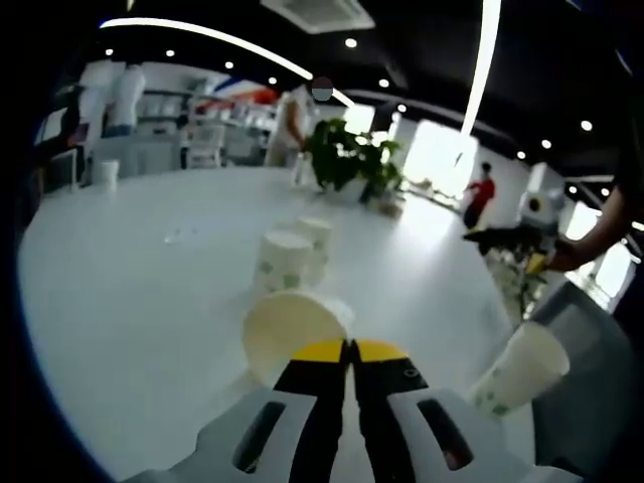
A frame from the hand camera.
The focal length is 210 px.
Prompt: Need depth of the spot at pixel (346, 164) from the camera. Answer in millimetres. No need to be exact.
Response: 669

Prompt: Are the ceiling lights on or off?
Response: On

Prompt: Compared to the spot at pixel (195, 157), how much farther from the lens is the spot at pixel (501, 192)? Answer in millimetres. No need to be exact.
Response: 2308

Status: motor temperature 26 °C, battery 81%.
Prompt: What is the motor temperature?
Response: 26 °C

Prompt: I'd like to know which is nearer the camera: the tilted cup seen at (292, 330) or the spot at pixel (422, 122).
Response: tilted cup seen at (292, 330)

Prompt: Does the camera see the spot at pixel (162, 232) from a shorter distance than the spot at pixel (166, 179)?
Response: Yes

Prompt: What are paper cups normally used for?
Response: They are used for holding drinks.

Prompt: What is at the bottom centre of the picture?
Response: A gripper with yellow tips

